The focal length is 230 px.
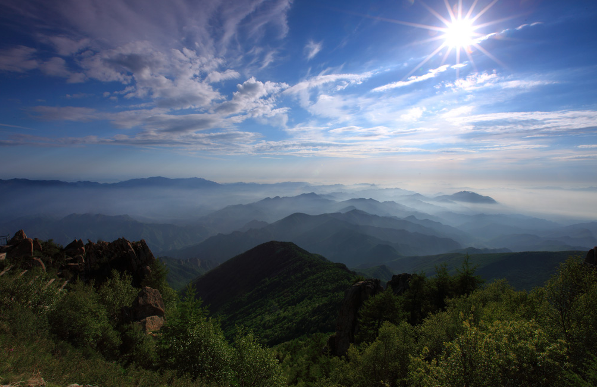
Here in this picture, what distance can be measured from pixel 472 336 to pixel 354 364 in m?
15.4

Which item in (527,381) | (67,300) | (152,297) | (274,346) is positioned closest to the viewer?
(527,381)

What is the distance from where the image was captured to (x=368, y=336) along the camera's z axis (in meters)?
36.4

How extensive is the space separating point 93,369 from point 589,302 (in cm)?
3978

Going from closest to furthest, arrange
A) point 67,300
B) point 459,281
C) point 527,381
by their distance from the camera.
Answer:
point 527,381 < point 67,300 < point 459,281

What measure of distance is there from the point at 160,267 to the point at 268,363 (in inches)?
1196

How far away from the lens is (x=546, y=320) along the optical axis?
2236cm

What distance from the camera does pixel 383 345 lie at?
2378cm

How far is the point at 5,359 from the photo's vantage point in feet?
38.9

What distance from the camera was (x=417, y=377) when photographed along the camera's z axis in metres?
16.4

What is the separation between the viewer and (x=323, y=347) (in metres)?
45.1

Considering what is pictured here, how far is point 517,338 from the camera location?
51.1ft

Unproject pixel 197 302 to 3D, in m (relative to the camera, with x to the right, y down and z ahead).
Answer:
(-11.28, 12.23, 26.17)

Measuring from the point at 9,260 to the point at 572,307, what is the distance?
202 feet

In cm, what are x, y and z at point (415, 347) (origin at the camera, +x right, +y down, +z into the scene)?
(1142, 1503, 2304)

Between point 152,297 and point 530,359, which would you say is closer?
point 530,359

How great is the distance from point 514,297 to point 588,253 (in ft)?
56.0

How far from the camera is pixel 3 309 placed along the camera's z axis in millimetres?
17129

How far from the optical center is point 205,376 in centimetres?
1784

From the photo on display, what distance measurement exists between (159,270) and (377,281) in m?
42.3

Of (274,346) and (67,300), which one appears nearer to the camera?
(67,300)

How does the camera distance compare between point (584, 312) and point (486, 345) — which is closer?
point (486, 345)

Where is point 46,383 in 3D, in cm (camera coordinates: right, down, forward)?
(-1199, 901, 1108)
